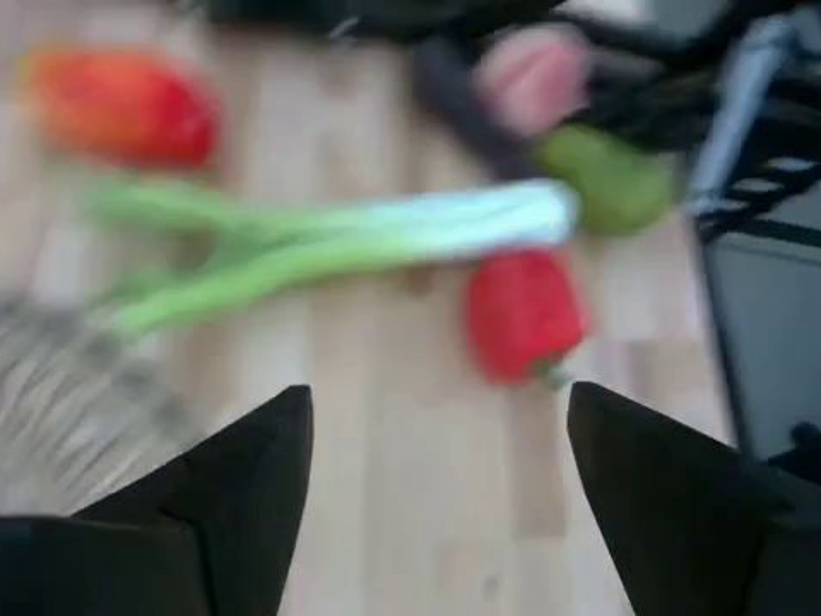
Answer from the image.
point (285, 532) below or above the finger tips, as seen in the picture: below
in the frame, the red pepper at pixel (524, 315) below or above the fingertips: above
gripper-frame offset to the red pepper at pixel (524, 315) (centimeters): 6.8 to the right, 5.8 down and 21.0 forward
